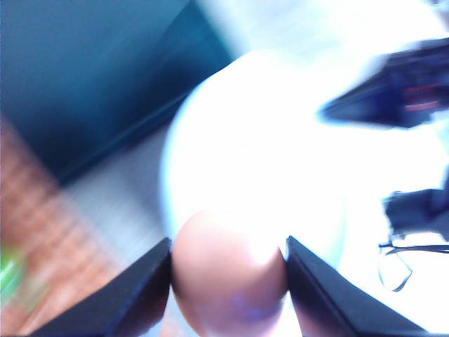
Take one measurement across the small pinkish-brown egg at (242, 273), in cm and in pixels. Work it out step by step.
Real size ~ 3.7 cm
Endpoints: (172, 273), (285, 273)
Size in pixels = 285 - 172 = 113 px
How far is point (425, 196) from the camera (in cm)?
42.5
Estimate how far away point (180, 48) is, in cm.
33.3
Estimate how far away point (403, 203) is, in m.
0.450
